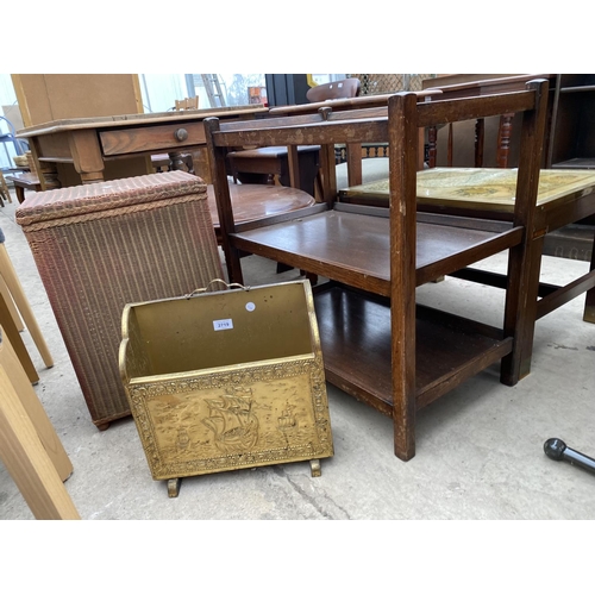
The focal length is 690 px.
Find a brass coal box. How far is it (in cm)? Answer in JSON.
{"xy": [226, 380], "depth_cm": 127.8}
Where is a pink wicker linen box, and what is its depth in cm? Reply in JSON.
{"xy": [116, 264], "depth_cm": 149.6}
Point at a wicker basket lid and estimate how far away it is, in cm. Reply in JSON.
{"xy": [108, 198], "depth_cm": 144.8}
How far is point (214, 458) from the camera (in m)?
1.347
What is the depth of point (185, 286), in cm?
159.3
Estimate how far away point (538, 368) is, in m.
1.638
